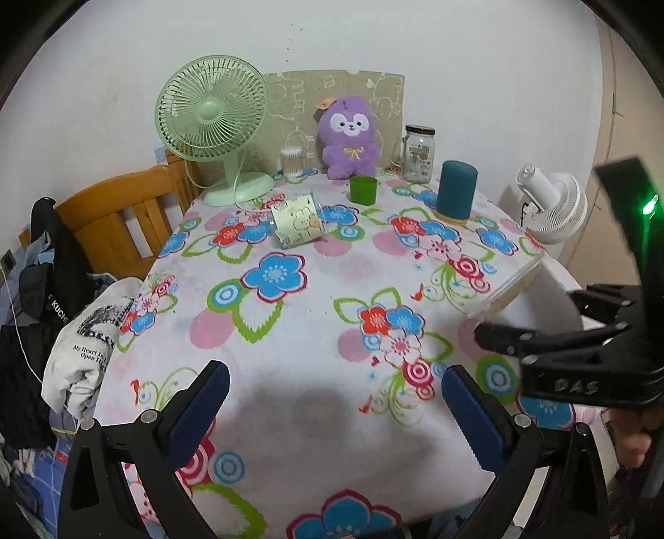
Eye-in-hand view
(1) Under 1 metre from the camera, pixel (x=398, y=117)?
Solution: yes
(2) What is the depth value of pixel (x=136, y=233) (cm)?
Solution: approximately 61.9 centimetres
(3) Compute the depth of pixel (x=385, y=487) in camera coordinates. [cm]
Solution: approximately 14.0 centimetres
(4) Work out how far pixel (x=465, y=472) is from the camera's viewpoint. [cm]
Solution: approximately 14.0 centimetres
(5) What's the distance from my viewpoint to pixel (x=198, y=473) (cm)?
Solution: approximately 14.1 centimetres
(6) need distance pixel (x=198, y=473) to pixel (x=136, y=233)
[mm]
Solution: approximately 779 millimetres
